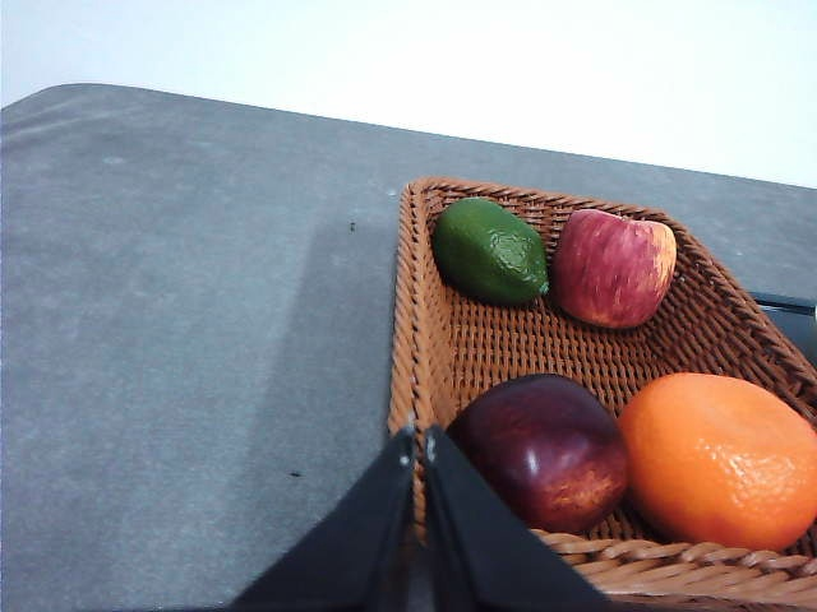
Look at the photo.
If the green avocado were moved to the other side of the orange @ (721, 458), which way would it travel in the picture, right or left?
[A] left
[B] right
B
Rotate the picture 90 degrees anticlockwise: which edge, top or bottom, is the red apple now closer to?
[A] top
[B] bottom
A
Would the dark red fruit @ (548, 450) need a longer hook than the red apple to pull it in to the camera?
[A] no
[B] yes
A
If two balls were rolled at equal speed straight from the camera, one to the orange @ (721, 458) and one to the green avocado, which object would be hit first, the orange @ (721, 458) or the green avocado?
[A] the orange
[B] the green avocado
A
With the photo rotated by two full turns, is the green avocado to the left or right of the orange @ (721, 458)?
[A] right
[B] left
B
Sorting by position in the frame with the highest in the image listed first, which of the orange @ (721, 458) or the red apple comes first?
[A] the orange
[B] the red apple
B
